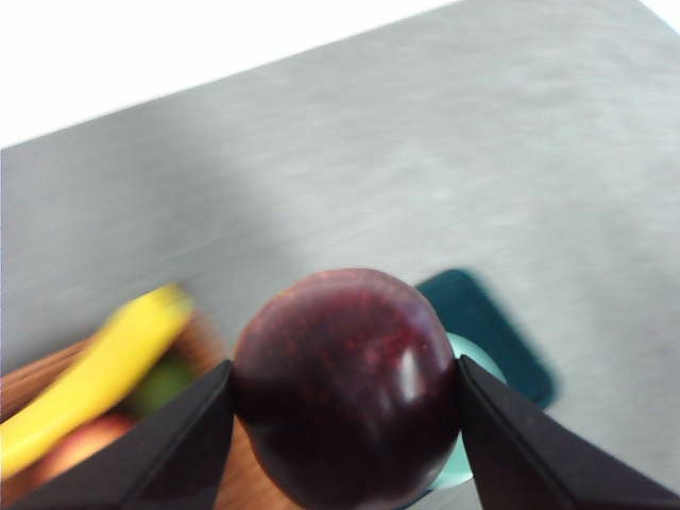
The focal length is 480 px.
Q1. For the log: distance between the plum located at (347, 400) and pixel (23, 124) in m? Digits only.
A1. 0.580

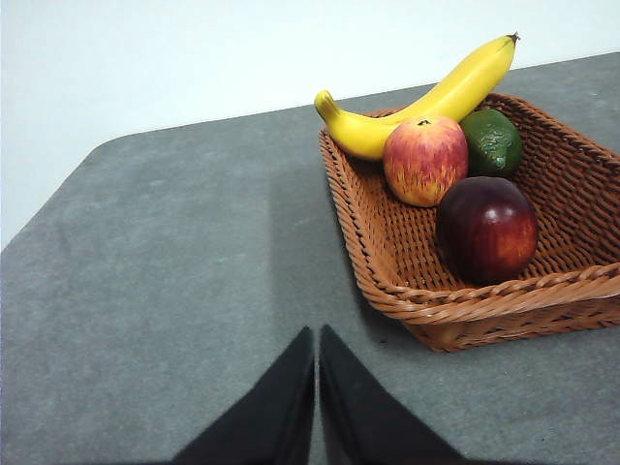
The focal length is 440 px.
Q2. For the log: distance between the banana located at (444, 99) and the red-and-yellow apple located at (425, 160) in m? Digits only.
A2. 0.093

